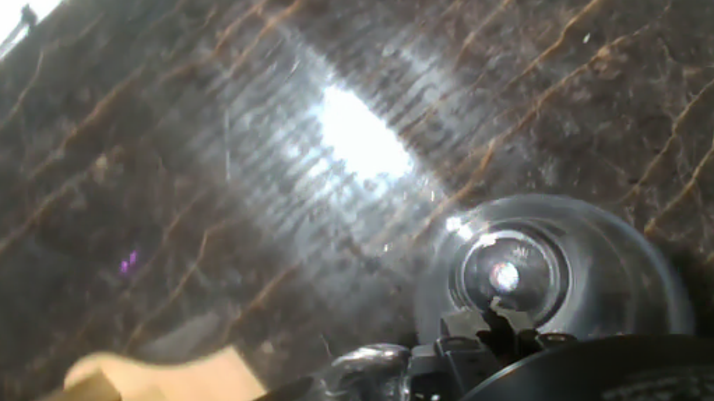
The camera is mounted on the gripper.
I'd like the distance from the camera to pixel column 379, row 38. 36.6 centimetres
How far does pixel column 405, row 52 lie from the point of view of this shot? 36.5 centimetres
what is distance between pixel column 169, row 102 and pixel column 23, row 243 12.0 centimetres
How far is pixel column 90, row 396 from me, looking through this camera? 34.4 centimetres
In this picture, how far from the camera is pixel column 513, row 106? 35.9 centimetres
